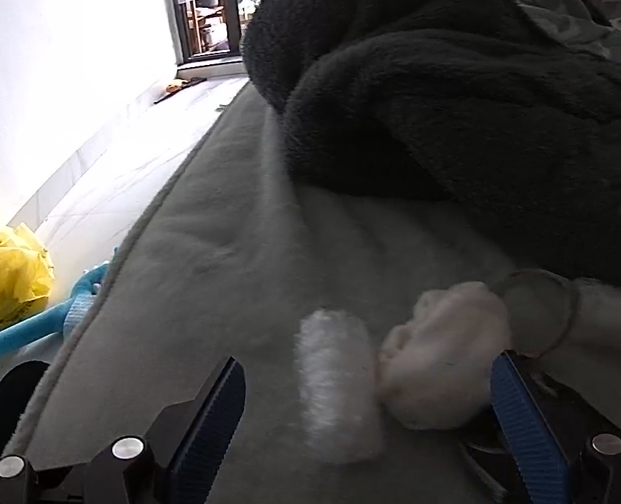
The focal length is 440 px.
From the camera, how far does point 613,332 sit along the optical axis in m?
0.178

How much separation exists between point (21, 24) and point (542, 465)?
5.165 ft

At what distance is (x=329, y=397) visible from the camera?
0.155 metres

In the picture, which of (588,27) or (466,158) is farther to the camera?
(588,27)

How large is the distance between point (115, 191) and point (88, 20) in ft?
2.429

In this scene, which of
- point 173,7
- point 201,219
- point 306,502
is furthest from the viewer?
point 173,7

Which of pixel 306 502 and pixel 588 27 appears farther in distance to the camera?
pixel 588 27

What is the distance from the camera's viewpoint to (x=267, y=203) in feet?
1.031

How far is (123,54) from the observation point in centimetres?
167.9

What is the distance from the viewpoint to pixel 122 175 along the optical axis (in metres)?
1.412

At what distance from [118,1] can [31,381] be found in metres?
1.748

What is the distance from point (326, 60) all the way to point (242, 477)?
0.259 meters

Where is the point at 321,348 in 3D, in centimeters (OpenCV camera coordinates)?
(0.4, 3.9, 17.2)

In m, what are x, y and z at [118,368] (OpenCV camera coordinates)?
(-0.105, 0.062, 0.215)

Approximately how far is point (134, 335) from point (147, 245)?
0.309ft

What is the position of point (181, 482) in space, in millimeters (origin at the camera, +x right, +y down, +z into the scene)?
(-26, 44, 75)

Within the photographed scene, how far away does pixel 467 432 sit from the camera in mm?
156

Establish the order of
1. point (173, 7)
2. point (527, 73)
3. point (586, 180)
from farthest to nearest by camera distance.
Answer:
point (173, 7)
point (527, 73)
point (586, 180)

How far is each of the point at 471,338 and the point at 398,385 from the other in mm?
33

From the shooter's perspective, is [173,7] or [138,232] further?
[173,7]

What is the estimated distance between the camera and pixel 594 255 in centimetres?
20.9

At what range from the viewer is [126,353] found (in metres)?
0.223

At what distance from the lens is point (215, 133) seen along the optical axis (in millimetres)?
474
